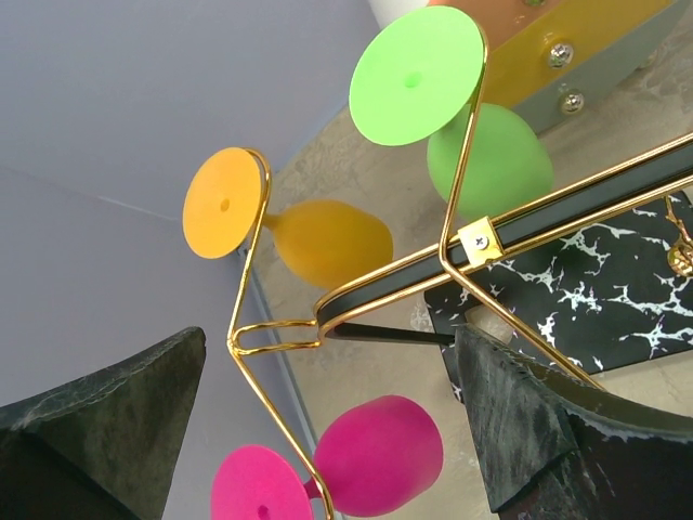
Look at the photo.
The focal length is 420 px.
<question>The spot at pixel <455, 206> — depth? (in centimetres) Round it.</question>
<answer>The camera is 20 centimetres from the spot at pixel <455, 206>.</answer>
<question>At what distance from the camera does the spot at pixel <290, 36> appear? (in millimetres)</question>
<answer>Roughly 533 millimetres from the viewpoint.</answer>
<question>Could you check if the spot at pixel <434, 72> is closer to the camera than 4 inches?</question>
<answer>no</answer>
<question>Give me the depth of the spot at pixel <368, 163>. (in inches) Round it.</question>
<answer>It's about 23 inches away.</answer>
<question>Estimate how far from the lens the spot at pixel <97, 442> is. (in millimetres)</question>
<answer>That's 84 millimetres.</answer>
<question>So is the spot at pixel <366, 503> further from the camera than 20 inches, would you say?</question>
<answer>no</answer>
